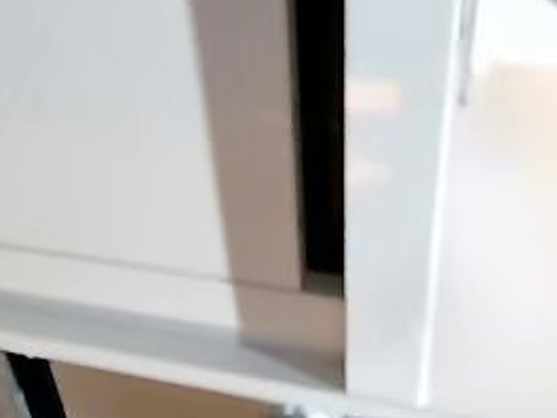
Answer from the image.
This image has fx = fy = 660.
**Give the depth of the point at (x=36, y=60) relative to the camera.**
36.7 cm

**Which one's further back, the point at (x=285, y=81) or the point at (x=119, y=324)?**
the point at (x=119, y=324)

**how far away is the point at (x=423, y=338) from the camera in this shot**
35.9 cm

